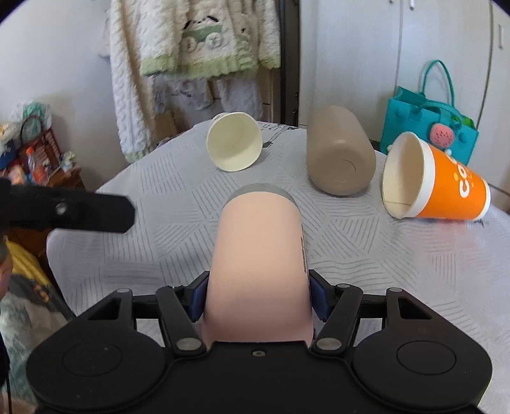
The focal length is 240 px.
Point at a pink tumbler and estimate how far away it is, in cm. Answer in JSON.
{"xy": [257, 299], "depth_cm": 9.8}
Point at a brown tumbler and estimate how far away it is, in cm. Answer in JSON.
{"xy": [340, 155], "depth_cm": 21.0}
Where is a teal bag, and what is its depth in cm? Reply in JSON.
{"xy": [410, 111], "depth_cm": 49.4}
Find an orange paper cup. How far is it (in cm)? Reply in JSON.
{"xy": [424, 183], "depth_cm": 17.0}
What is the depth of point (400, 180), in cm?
23.5
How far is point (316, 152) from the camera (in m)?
0.220
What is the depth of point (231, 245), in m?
0.121
